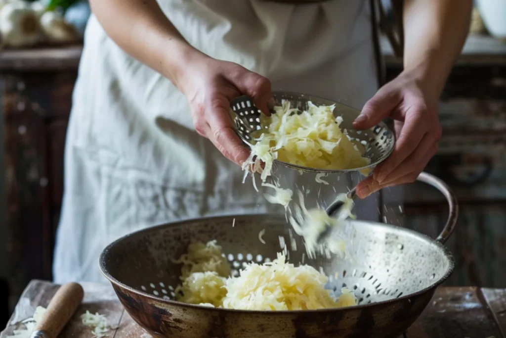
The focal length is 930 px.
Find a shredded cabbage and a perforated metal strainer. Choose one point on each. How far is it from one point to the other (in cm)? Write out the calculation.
Shredded cabbage: at (261, 287), depth: about 94.0 cm
Perforated metal strainer: at (349, 114), depth: about 104.2 cm
Difference in the image plane: about 20.6 cm
Depth difference = 104.2 - 94.0 = 10.2 cm
Distance = sqrt(difference in the image plane^2 + depth difference^2) = sqrt(20.6^2 + 10.2^2) = 23.0 cm
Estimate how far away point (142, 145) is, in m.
1.26
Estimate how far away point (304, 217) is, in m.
1.04
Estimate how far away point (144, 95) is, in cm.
124.7
